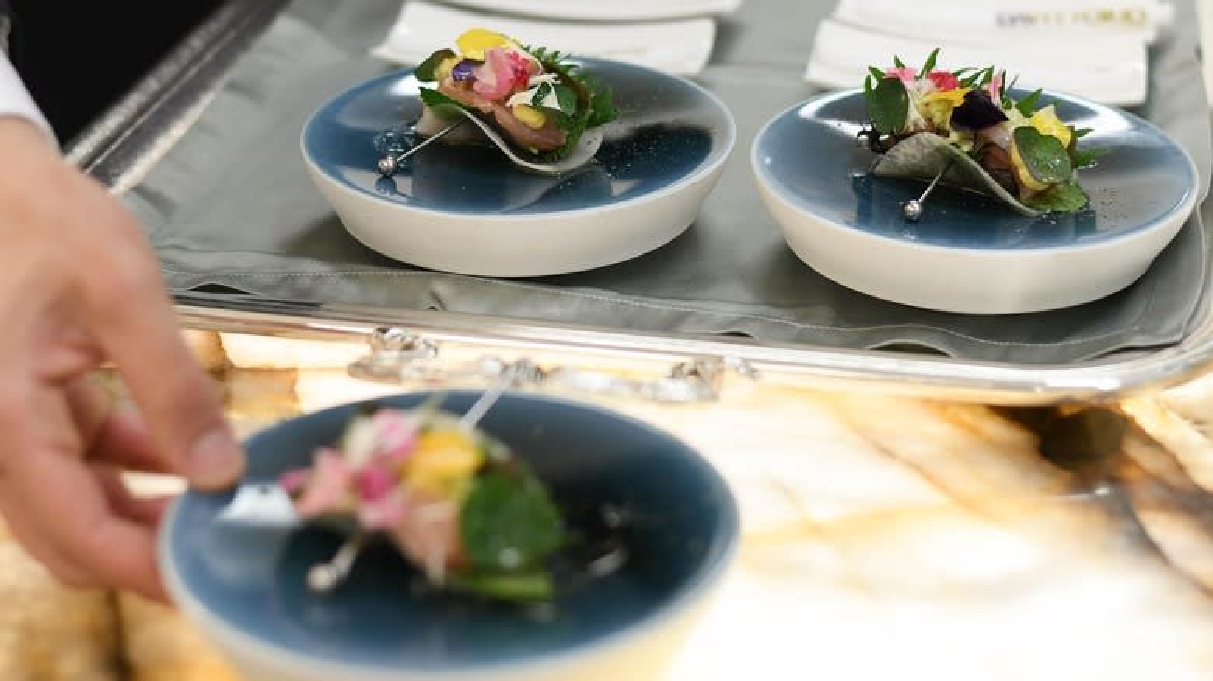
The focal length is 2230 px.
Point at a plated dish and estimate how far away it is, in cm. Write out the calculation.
Position in the image: (969, 221)
Opposite edges: (764, 199), (1181, 224)
Size in the image = √((1181 - 764)² + (224 - 199)²) = 418 px
Physical size ≈ 16.0 cm
Depth = focal length × physical size / size in the image = 2230 × 16.0 / 418 = 85.4 cm
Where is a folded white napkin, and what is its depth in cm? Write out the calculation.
Position in the image: (1019, 59)
Opposite edges: (814, 50), (1146, 69)
Size in the image = √((1146 - 814)² + (69 - 50)²) = 333 px
Physical size ≈ 15.9 cm
Depth = focal length × physical size / size in the image = 2230 × 15.9 / 333 = 106.5 cm
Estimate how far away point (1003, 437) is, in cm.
75.9
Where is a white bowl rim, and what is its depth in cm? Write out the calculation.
Position in the image: (971, 251)
Opposite edges: (756, 179), (1192, 210)
Size in the image = √((1192 - 756)² + (210 - 179)²) = 437 px
Physical size ≈ 16.6 cm
Depth = focal length × physical size / size in the image = 2230 × 16.6 / 437 = 84.7 cm
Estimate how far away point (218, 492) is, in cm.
65.0
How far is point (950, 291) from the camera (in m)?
0.83
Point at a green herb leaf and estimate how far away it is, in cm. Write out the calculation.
Position in the image: (506, 585)
Opposite edges: (447, 582), (554, 586)
Size in the image = √((554 - 447)² + (586 - 582)²) = 107 px
Physical size ≈ 3.0 cm
Depth = focal length × physical size / size in the image = 2230 × 3.0 / 107 = 62.5 cm
